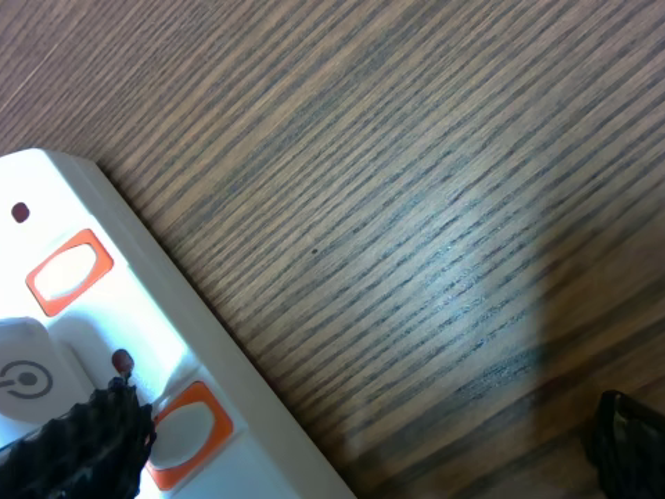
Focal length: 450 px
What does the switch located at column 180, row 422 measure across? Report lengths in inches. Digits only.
0.9
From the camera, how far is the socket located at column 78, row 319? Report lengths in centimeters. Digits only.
11.6
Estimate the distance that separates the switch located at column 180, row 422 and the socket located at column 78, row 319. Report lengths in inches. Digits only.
1.6
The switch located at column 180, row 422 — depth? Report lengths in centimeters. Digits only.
10.6
